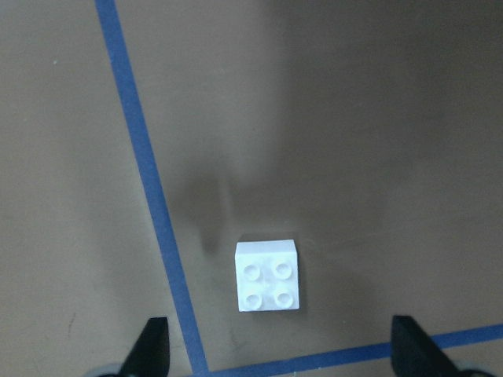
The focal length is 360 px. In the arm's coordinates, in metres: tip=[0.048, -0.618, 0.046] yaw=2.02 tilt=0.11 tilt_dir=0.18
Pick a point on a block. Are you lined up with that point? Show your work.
Block: at (267, 275)
Spot straight below the gripper: (279, 289)
Gap right in the image: about -0.006 m
Gap up in the image: about 0.008 m
Image right, in the arm's axes = (cos(yaw), sin(yaw)) = (cos(2.02), sin(2.02)) = (-0.434, 0.901)
Image up, in the arm's axes = (-sin(yaw), cos(yaw)) = (-0.901, -0.434)
Move = gap right * image right + gap up * image up = -0.006 * (-0.434, 0.901) + 0.008 * (-0.901, -0.434) = (-0.005, -0.009) m
New position = tip + move = (0.048, -0.618) + (-0.005, -0.009) = (0.043, -0.627) m
Length of the move = sqrt((-0.005)^2 + (-0.009)^2) = 0.010 m
Lined up (within 0.02 m)? 0.010 < 0.02, so yes
